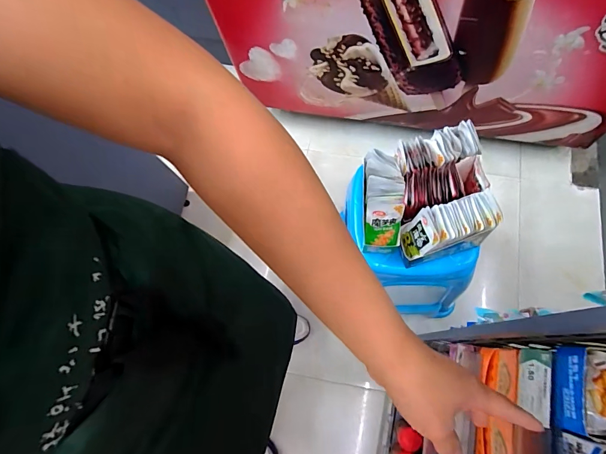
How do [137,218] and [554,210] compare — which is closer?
[137,218]

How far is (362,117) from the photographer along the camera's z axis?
1.28 meters

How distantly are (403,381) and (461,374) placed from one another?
0.175ft

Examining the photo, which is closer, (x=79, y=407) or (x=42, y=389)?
(x=42, y=389)

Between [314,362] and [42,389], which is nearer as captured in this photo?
[42,389]

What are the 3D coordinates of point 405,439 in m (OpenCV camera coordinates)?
(0.256, 0.526, 0.859)

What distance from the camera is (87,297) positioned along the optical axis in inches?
11.46

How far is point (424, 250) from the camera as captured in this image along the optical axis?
2.176 feet

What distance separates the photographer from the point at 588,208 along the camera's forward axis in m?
1.17

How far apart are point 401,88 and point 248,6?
49.8 cm

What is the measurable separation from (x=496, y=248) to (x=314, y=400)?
0.77 meters

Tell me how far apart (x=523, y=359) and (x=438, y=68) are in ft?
2.86

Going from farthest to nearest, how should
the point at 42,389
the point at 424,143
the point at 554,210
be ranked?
the point at 554,210 → the point at 424,143 → the point at 42,389

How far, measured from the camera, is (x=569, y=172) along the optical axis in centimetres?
123.0

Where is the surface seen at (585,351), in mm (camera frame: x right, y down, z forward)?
(261, 115, 303)

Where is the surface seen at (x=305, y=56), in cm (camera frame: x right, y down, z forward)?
(1.2, -51.1, 107.3)

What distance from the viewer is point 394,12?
2.826 ft

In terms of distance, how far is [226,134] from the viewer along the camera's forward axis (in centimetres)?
21.0

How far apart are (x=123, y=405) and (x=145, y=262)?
137 millimetres

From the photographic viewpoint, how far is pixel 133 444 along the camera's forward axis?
0.42 meters

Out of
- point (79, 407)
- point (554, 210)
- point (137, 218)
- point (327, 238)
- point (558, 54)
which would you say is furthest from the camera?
point (554, 210)

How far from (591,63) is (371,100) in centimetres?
60.8

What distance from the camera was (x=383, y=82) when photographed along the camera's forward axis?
1095mm
